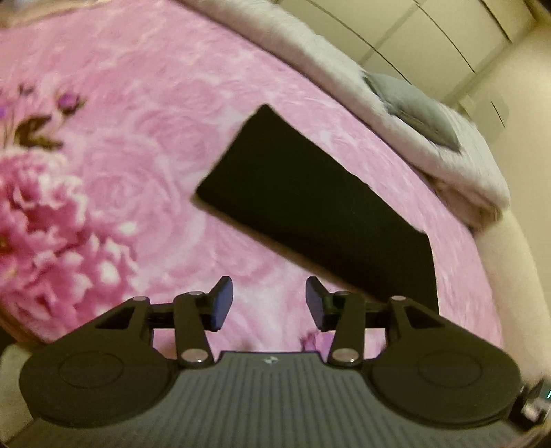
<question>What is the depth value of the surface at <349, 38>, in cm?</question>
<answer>Approximately 172.9 cm.</answer>
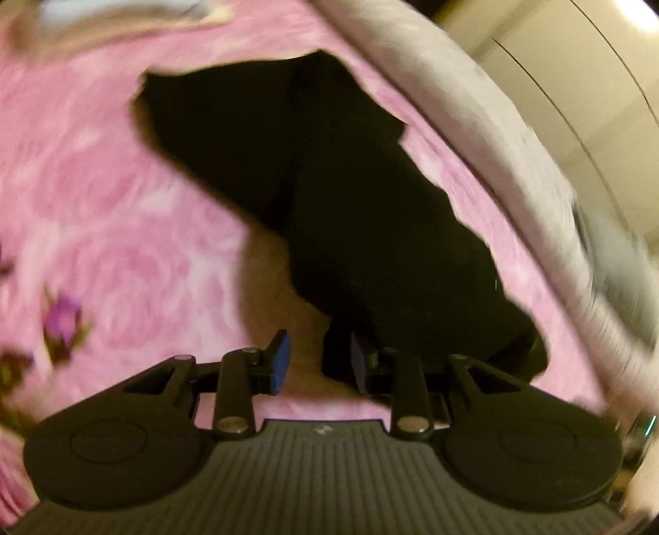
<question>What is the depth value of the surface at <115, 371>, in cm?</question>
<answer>Approximately 15.2 cm.</answer>
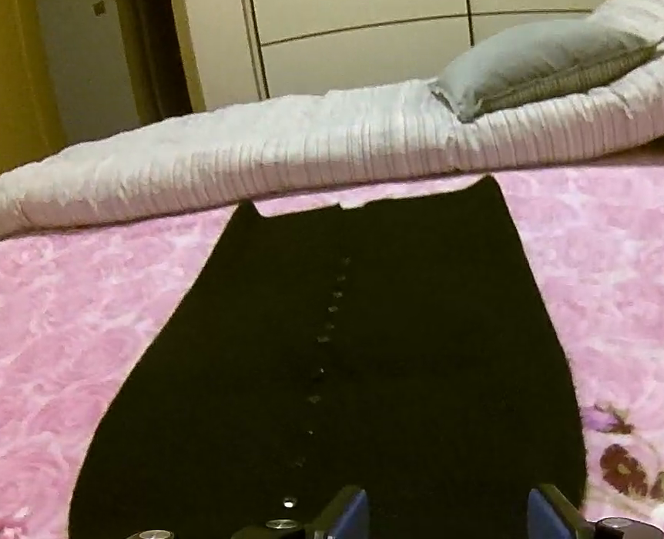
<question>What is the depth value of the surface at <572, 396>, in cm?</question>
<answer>Approximately 38.5 cm.</answer>
